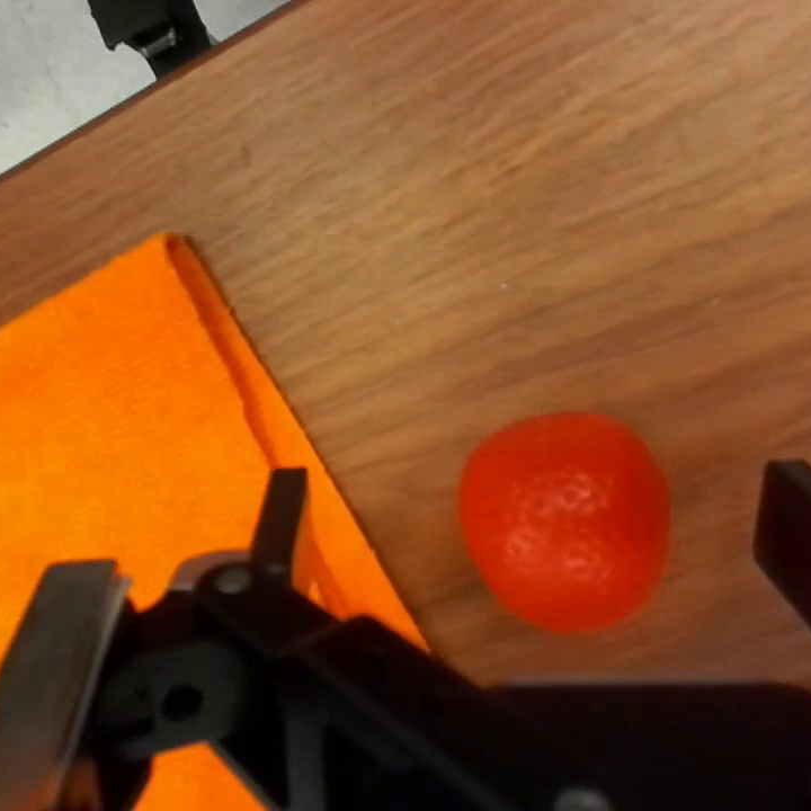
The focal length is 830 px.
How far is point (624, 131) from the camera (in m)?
0.18
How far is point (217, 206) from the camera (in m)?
0.20
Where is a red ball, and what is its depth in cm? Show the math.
Location: (562, 480)
Edge pixels: (564, 412), (564, 631)
Apparent span = 631 - 412 = 219 px
Physical span ≈ 4.4 cm
Depth = focal length * physical span / apparent span = 830 * 4.4 / 219 = 16.7 cm
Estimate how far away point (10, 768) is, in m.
0.08
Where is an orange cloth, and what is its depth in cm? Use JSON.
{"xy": [87, 443], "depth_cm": 20.4}
